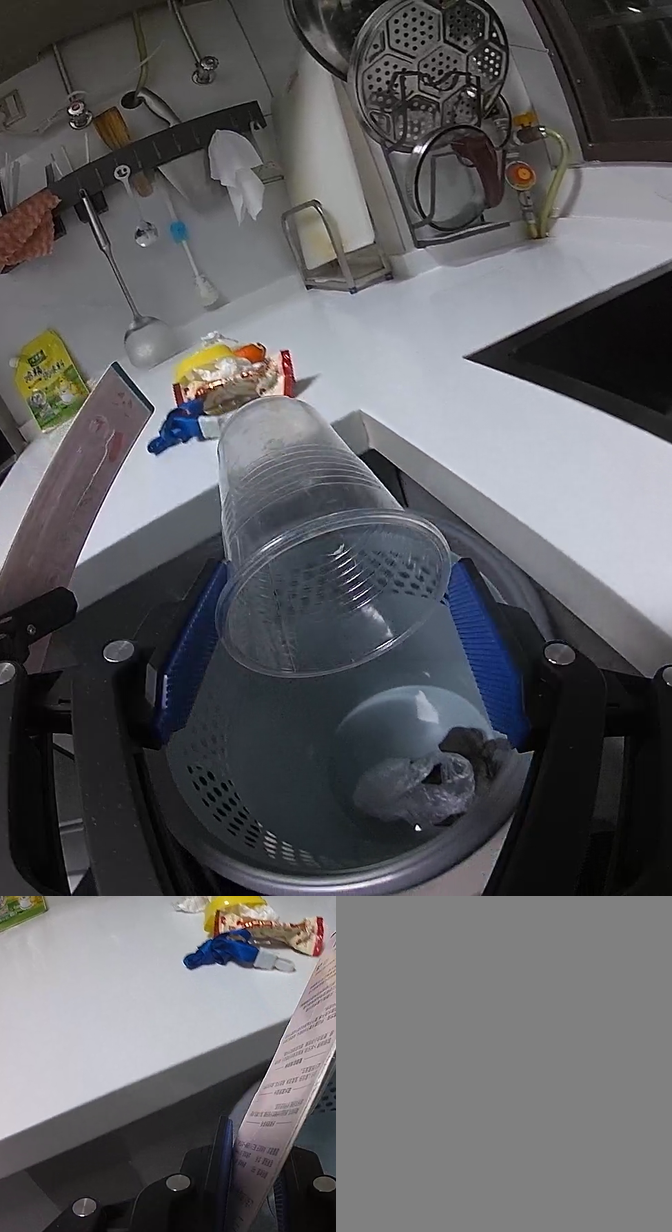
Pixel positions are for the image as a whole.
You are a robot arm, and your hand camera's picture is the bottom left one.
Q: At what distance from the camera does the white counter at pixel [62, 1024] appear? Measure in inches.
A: 10in
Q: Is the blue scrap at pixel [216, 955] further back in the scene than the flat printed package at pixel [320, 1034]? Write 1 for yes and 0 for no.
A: 1
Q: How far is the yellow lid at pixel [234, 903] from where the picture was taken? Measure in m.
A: 0.27m
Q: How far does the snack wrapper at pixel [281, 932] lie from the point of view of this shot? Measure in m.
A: 0.27m
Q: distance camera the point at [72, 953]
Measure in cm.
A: 36cm
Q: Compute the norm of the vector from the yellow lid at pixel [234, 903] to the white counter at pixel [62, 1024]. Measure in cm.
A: 20cm
